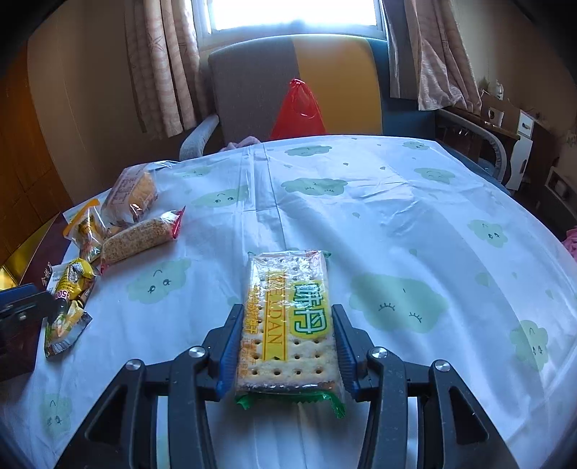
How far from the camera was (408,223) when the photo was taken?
0.178 meters

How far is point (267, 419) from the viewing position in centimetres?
8.6

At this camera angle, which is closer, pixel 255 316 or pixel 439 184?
pixel 255 316

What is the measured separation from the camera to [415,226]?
17.4 cm

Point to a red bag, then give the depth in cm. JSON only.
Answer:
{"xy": [299, 112], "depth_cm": 51.0}

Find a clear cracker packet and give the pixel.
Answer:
(288, 318)

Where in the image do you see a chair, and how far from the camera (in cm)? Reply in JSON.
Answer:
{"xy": [252, 79], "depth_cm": 72.5}

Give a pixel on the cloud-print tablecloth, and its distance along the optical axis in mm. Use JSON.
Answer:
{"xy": [396, 201], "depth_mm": 202}

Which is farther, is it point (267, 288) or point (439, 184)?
point (439, 184)

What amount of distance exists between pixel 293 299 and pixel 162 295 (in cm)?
10.6

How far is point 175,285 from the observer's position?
156mm

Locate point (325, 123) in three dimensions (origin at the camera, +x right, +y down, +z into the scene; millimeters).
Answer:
(174, -583, 880)

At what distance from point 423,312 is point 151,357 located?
0.584 ft

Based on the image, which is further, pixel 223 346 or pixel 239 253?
pixel 239 253

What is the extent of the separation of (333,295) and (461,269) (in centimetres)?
10.8

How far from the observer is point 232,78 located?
0.713 m

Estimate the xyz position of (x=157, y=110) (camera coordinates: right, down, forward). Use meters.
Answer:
(-0.587, -0.638, 0.724)

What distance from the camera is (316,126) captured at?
53.9 centimetres

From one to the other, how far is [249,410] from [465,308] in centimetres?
14.8

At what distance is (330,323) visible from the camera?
0.337 ft

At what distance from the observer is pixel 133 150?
103.2cm
